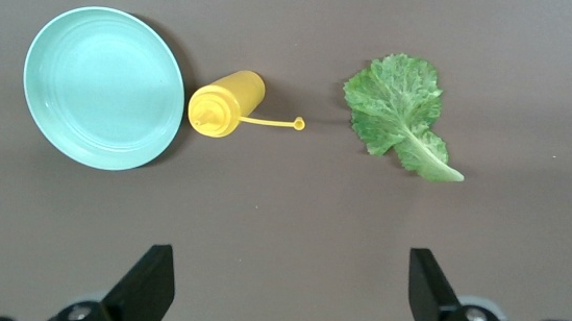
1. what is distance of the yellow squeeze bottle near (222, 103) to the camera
Close to 35.2 cm.
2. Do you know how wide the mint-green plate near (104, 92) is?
19.9 cm wide.
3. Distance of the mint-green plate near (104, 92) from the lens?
Depth: 50.4 cm.
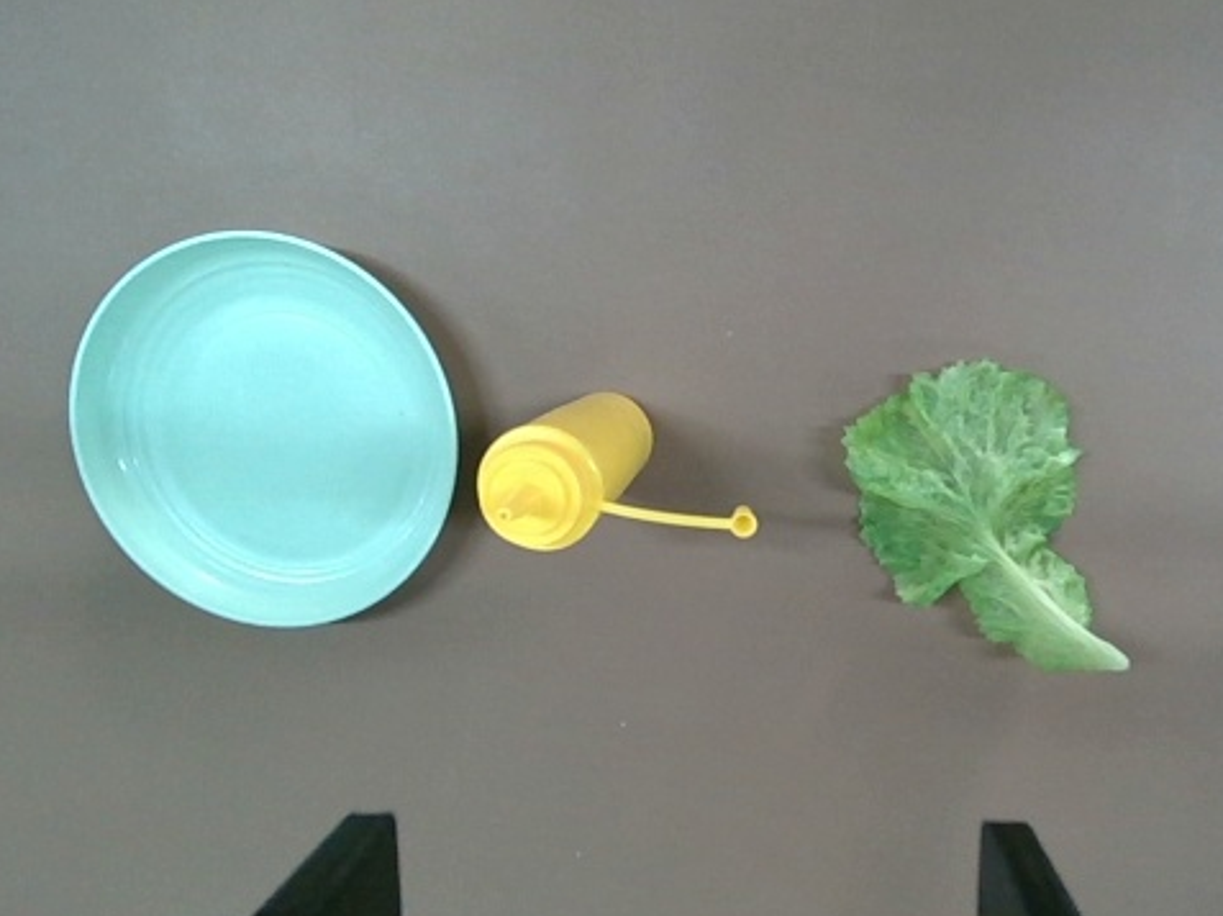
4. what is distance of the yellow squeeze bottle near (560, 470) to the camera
Close to 36.1 cm.
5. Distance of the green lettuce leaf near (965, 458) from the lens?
Depth: 48.4 cm.
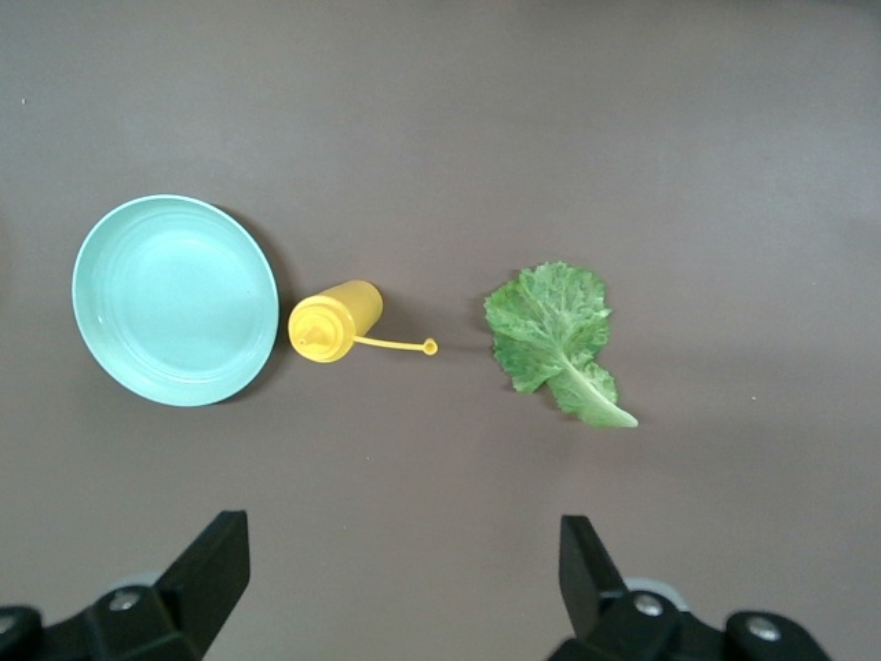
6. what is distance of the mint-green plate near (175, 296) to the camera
Close to 51.5 cm.
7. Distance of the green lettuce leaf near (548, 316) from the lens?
Depth: 48.6 cm.
